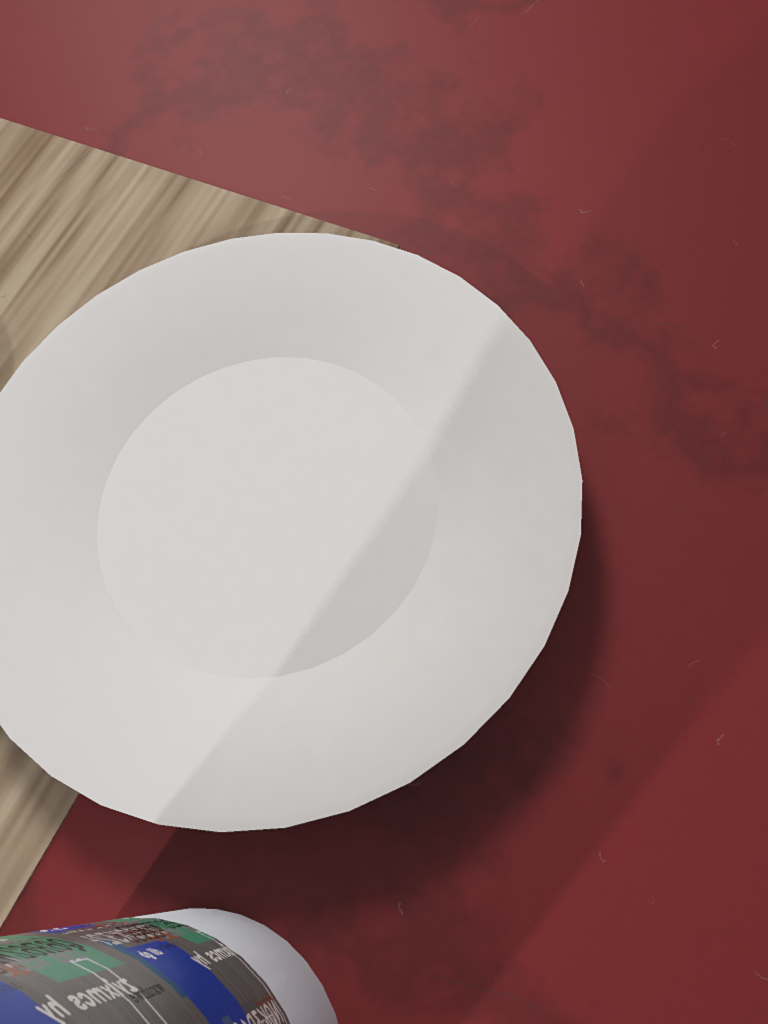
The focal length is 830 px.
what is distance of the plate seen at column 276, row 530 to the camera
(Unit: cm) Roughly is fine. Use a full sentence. The camera's distance to the plate seen at column 276, row 530 comes out to 24 cm.
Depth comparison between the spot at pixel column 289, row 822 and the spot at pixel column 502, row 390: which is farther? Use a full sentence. Between the spot at pixel column 289, row 822 and the spot at pixel column 502, row 390, the one lying at greater depth is the spot at pixel column 502, row 390.
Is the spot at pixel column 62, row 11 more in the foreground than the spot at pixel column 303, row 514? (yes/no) No
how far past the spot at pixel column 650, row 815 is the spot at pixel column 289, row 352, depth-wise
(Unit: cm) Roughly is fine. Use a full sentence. Along the optical axis, the spot at pixel column 289, row 352 is offset behind the spot at pixel column 650, row 815 by 6 cm.
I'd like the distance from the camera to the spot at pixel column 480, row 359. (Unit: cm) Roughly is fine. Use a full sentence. The depth of the spot at pixel column 480, row 359 is 24 cm.
